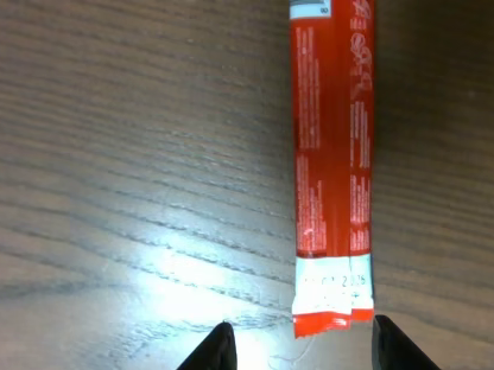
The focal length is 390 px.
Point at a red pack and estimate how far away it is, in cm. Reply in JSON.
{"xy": [330, 23], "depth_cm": 12.7}
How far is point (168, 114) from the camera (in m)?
0.142
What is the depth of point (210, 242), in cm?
15.3
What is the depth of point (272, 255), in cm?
15.4
